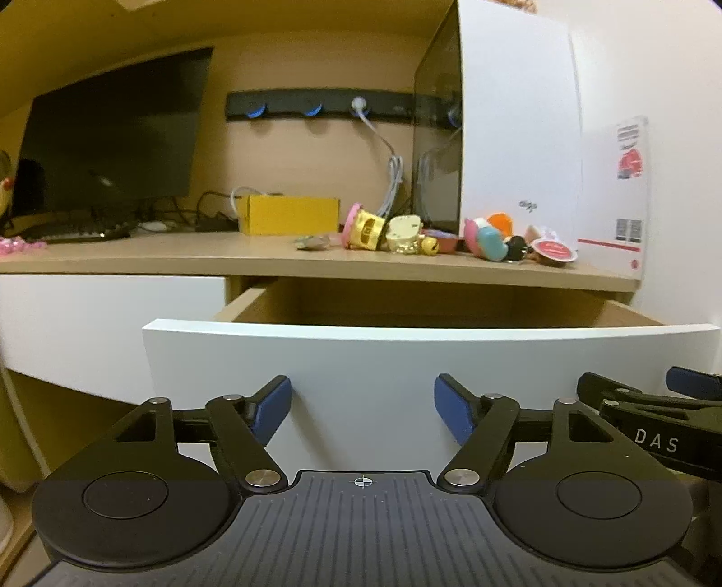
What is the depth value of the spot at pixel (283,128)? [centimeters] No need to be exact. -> 75 centimeters
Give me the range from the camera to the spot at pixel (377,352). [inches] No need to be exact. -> 5 inches
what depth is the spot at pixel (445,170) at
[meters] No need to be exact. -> 0.48 meters
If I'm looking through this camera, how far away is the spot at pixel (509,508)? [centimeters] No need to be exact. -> 5 centimeters
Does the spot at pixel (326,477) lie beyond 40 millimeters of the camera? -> Yes
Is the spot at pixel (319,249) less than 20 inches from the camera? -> Yes
